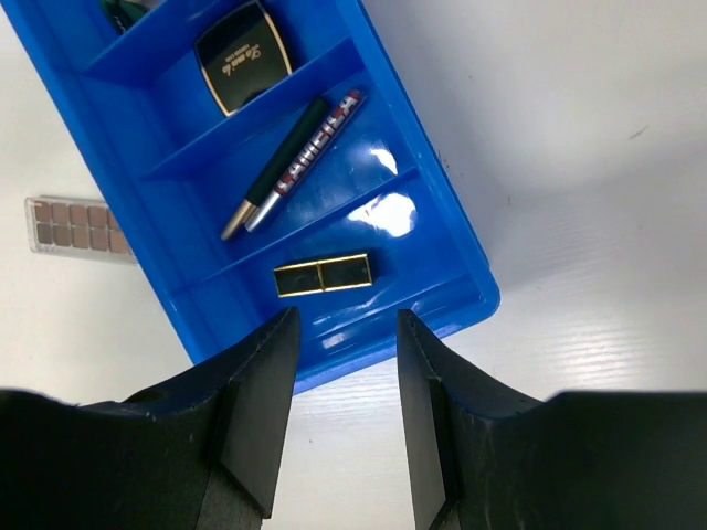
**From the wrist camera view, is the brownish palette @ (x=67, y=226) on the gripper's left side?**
Yes

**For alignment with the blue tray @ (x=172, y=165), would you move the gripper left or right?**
Left for the blue tray @ (x=172, y=165).

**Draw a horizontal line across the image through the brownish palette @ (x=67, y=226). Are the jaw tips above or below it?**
The jaw tips appear below the brownish palette @ (x=67, y=226) in the image.

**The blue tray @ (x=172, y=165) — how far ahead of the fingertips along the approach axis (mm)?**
159 millimetres more.

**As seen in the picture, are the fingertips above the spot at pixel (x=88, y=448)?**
Yes.

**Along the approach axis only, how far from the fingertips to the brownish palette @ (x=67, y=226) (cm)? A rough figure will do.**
The brownish palette @ (x=67, y=226) is 19 centimetres ahead.

